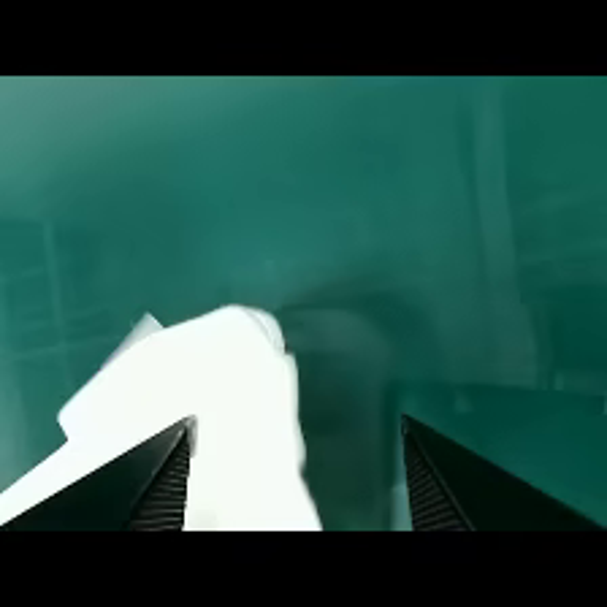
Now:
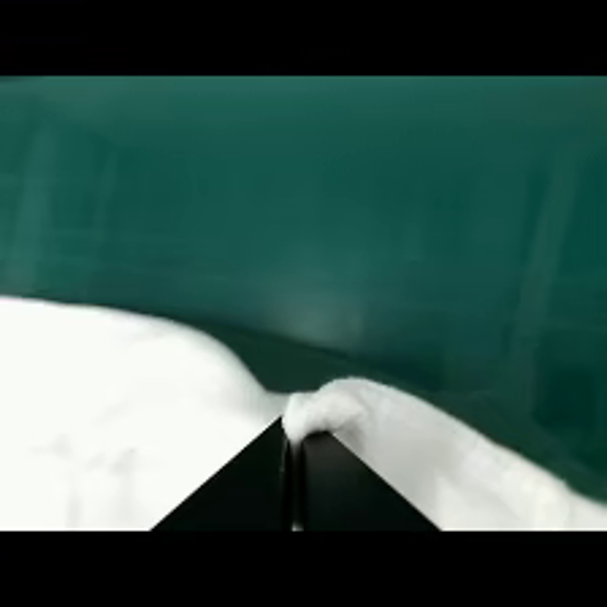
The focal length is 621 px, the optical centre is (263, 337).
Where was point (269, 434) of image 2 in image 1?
on the gripper
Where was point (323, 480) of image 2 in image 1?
on the gripper
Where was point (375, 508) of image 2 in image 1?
on the gripper
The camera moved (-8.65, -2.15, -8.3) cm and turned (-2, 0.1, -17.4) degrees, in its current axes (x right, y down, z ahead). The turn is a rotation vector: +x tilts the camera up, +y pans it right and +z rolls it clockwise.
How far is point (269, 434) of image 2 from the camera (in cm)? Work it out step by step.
Same point in image 1: it moves with the camera, so can't triangulate
Estimated depth ≈ 15.1 cm
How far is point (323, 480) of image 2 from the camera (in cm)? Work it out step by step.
Same point in image 1: it moves with the camera, so can't triangulate
Estimated depth ≈ 12.4 cm
